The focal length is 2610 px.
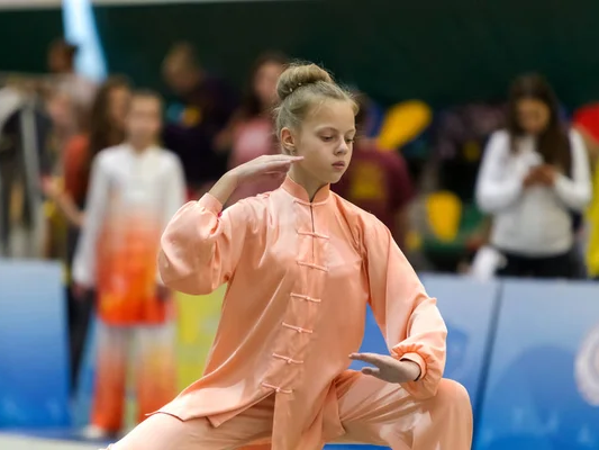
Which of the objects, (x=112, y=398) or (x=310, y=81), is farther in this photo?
(x=112, y=398)

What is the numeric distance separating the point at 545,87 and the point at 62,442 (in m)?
2.97

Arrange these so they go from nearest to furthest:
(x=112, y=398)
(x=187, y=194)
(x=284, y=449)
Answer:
(x=284, y=449)
(x=112, y=398)
(x=187, y=194)

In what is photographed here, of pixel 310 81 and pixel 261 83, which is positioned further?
pixel 261 83

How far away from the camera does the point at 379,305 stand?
315 inches

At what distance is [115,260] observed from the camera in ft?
45.5

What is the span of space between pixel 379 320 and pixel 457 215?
878cm

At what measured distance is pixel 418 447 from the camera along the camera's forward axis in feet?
24.8

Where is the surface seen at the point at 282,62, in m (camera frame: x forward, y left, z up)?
(14.55, 0.09, 0.91)

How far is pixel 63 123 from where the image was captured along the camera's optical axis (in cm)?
1756

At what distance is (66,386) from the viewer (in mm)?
14279

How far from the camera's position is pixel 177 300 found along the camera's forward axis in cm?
1373

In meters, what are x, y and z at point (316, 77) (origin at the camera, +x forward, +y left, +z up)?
(7.99, -0.05, 0.45)

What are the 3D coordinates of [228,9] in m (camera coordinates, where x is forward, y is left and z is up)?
(17.87, 0.49, 1.47)

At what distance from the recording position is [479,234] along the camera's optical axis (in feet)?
54.1

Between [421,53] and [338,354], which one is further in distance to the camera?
[421,53]

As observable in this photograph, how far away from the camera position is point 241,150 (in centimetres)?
1409

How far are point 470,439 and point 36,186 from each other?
9.66 meters

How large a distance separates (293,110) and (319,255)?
447mm

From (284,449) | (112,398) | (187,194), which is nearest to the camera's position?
(284,449)

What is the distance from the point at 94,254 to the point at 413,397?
6713 mm

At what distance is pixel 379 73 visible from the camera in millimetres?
16985

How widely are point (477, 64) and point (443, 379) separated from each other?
8.74 meters
